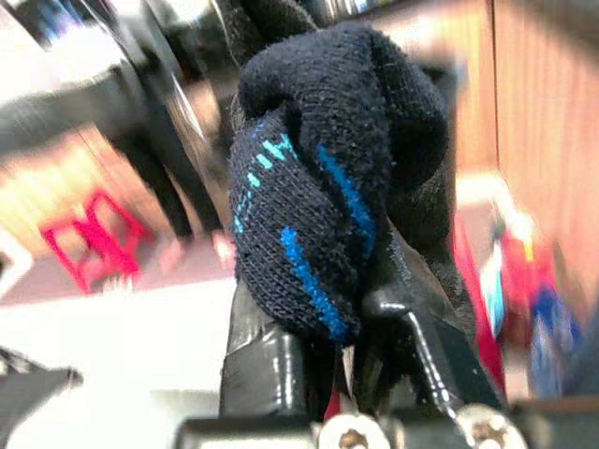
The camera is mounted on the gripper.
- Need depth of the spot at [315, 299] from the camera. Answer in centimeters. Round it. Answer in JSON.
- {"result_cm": 6}
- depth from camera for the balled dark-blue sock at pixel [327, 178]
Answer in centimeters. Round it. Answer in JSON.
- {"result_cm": 6}
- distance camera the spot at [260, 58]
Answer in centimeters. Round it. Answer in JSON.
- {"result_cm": 7}
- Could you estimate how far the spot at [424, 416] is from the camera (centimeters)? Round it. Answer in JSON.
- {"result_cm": 6}
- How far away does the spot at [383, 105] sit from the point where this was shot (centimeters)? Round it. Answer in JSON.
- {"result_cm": 6}
